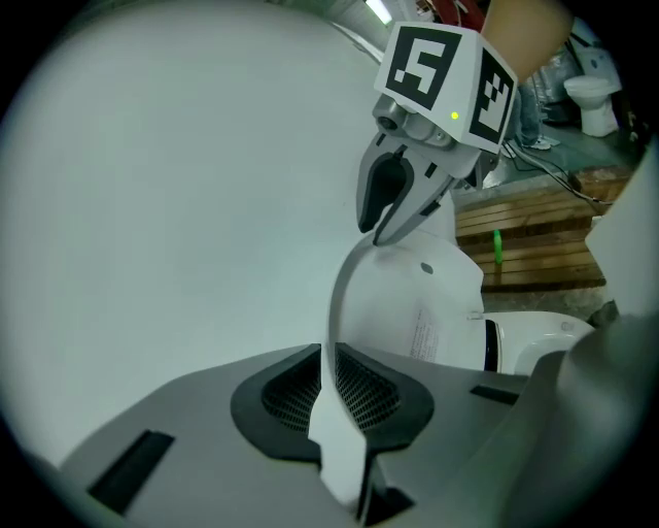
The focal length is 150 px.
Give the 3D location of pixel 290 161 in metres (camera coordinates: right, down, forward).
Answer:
(-0.065, -0.176, 0.232)

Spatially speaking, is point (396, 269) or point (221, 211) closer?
point (221, 211)

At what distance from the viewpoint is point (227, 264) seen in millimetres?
170

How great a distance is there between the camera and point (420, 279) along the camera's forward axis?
0.268 metres

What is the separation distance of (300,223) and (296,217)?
0.011m

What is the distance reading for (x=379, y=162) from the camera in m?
0.135

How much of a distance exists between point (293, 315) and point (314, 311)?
0.034m

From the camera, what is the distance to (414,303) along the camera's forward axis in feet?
0.813

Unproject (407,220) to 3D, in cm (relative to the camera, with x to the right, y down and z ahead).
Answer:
(6.8, -3.9, 12.4)

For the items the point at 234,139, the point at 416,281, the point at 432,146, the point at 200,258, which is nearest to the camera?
the point at 432,146

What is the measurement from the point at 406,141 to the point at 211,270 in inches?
9.39

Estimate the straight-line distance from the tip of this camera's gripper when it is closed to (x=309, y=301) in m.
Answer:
0.127

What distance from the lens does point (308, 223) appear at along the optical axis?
24.2 cm

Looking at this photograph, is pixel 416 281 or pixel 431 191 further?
pixel 416 281

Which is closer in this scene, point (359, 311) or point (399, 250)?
point (359, 311)

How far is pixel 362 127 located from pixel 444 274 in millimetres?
473

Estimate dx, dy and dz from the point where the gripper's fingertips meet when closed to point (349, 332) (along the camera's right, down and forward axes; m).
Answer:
(0.017, 0.029, 0.070)

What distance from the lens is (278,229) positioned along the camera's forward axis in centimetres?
21.3

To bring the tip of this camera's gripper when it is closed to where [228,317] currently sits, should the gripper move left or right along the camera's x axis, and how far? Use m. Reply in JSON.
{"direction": "left", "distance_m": 0.130}

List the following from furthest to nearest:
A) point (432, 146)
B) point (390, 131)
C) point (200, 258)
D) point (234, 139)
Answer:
point (234, 139)
point (200, 258)
point (390, 131)
point (432, 146)

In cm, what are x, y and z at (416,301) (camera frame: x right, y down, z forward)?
(15.5, 6.5, 25.2)

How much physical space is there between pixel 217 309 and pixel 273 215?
14.5 centimetres

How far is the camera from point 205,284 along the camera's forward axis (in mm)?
154

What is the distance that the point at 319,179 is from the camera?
26.3 centimetres

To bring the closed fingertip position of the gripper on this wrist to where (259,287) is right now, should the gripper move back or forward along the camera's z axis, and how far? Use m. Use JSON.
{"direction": "forward", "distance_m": 0.082}

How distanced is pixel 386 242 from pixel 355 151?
322 mm

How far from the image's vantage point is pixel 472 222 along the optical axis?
881 millimetres
